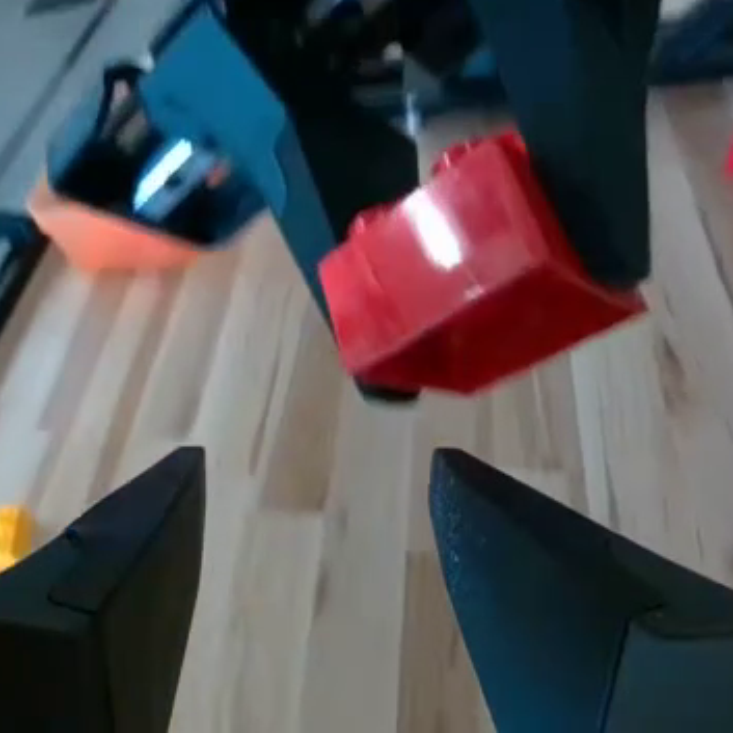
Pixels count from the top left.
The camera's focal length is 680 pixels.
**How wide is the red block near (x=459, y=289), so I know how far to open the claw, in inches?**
1.2 in

